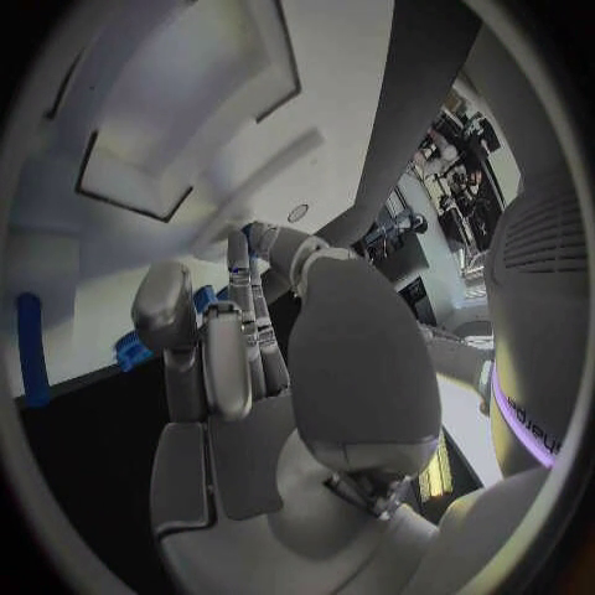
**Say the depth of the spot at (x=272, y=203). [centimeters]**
The camera is 11.7 centimeters from the spot at (x=272, y=203).

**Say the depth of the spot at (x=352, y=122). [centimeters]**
The camera is 8.6 centimeters from the spot at (x=352, y=122).

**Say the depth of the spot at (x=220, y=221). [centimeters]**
The camera is 10.2 centimeters from the spot at (x=220, y=221).

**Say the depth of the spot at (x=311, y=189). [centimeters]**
The camera is 13.4 centimeters from the spot at (x=311, y=189).

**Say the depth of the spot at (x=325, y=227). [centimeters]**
The camera is 25.5 centimeters from the spot at (x=325, y=227).

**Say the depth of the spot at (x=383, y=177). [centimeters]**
The camera is 20.8 centimeters from the spot at (x=383, y=177).

